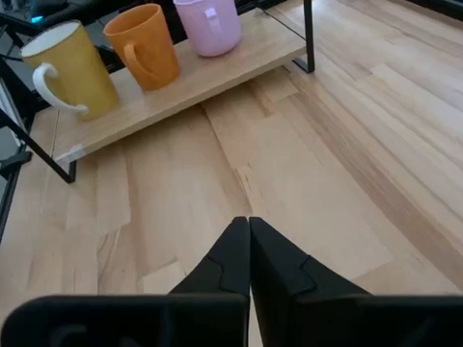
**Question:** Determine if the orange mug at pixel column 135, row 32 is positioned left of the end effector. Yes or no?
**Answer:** Yes.

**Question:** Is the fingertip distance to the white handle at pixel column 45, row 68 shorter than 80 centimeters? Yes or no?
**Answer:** Yes.

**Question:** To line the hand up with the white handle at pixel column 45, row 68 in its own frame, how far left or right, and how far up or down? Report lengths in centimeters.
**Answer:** 23.7 centimeters left, then 4.5 centimeters up.

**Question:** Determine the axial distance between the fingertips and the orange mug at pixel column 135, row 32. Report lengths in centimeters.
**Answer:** 35.7 centimeters.

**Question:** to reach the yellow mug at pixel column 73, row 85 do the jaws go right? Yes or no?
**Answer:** No.

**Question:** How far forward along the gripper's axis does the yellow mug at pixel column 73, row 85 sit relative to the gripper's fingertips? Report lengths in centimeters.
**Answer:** 35.5 centimeters.

